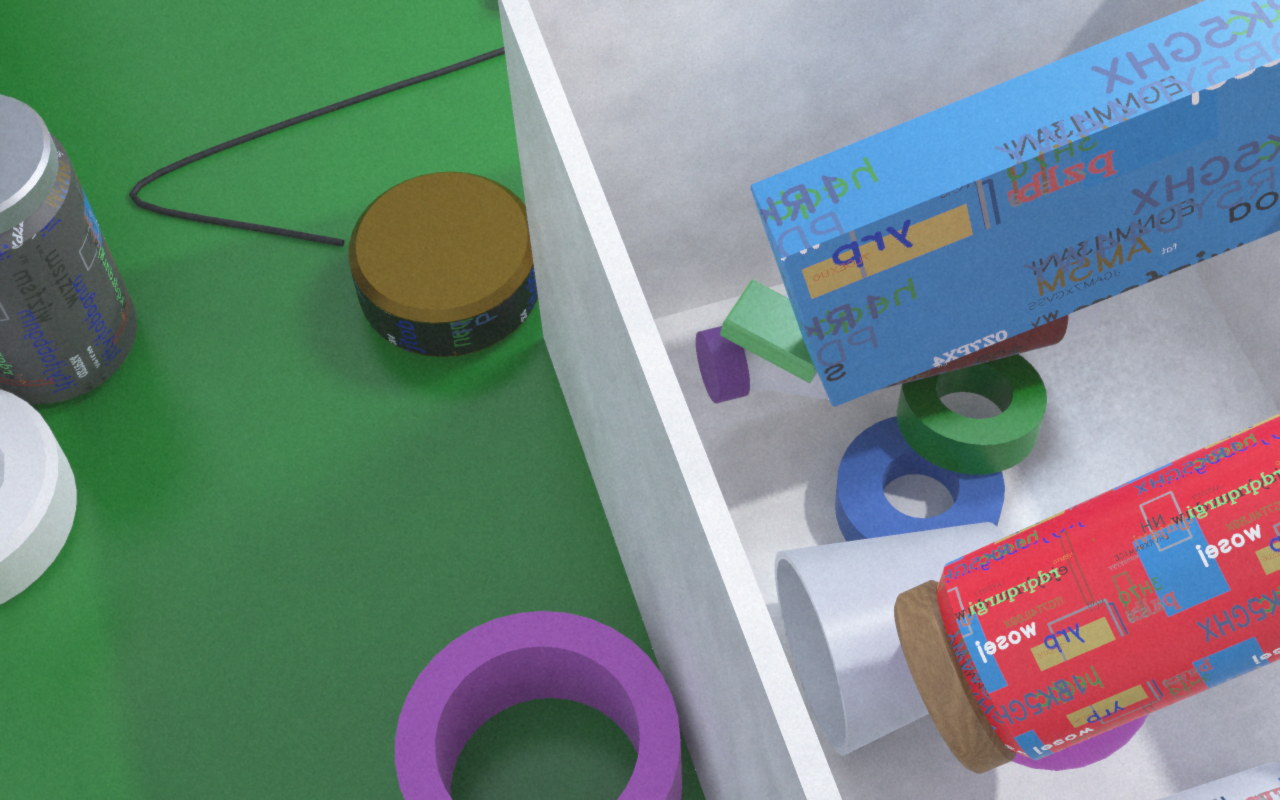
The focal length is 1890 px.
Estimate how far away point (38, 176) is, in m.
0.749
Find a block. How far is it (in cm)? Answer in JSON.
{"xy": [769, 330], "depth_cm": 73.2}
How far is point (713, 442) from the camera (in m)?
0.821
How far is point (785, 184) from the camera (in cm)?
65.6
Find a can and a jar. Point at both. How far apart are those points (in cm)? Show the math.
Can: pixel (444, 264), depth ~ 83.8 cm
Jar: pixel (1104, 607), depth ~ 56.1 cm
Gap in the image plane ~ 25.5 cm
Depth gap = 83.8 - 56.1 = 27.7 cm
Total distance = sqrt(gap in the image plane**2 + depth gap**2) = sqrt(25.5**2 + 27.7**2) = 37.7 cm
